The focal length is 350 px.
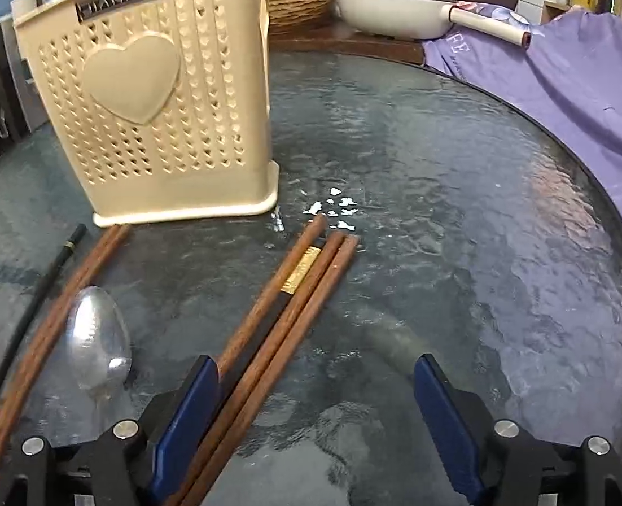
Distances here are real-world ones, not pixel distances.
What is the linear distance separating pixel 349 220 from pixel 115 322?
0.471 ft

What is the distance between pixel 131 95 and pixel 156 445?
165 mm

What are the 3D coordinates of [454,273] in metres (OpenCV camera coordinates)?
(0.078, 0.010, 0.179)

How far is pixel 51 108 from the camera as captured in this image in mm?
149

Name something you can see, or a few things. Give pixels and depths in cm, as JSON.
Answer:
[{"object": "metal spoon", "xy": [97, 332], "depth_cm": 13.1}, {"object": "cream slotted utensil holder", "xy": [157, 101], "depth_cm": 15.7}, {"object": "white pan", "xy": [387, 11], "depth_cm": 58.5}]

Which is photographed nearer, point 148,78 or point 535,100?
point 148,78

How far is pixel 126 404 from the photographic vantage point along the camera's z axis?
12.8cm

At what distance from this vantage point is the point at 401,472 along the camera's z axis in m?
0.109

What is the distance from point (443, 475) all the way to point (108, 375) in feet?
0.477

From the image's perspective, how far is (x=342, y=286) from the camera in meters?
0.175

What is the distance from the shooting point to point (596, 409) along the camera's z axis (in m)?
0.114

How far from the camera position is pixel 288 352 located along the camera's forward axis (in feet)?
0.470

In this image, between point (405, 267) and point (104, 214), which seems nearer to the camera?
point (405, 267)

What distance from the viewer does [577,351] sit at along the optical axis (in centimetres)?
13.8

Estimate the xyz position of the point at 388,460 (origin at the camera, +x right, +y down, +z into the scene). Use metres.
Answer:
(0.030, 0.079, 0.113)

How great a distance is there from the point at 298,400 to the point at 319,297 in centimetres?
4.9

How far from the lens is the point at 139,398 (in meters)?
0.131

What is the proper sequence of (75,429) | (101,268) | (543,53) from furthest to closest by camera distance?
(543,53) > (101,268) > (75,429)
